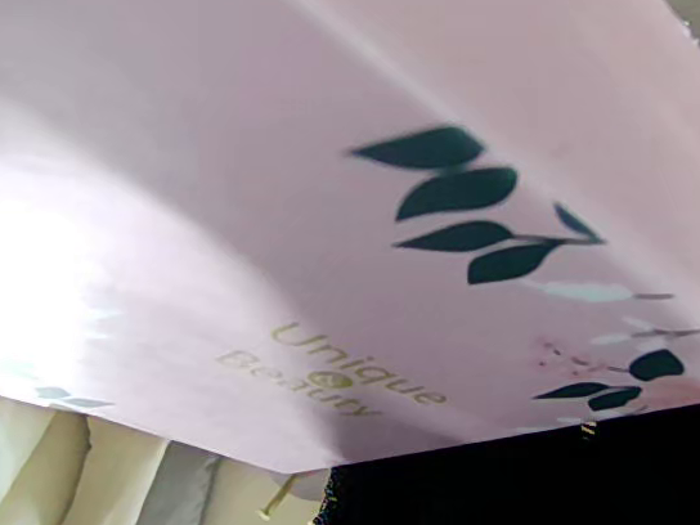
**Question:** What's the length of the vector from point column 478, row 387 to point column 407, row 340 (centimeters)? Return JSON.
**Answer:** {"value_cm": 1.5}

**Question:** What's the range from the camera to point column 349, row 281 (centimeters)? Return JSON.
**Answer:** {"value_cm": 7.2}

**Question:** Depth of point column 469, row 264 from the viewer (centimeters)? Return JSON.
**Answer:** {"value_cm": 6.7}

**Question:** Quick one: depth of point column 543, row 305 (centimeters)? Return JSON.
**Answer:** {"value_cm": 7.1}

**Question:** Estimate depth: point column 407, row 340. In centimeters, please. Return JSON.
**Answer:** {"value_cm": 8.1}

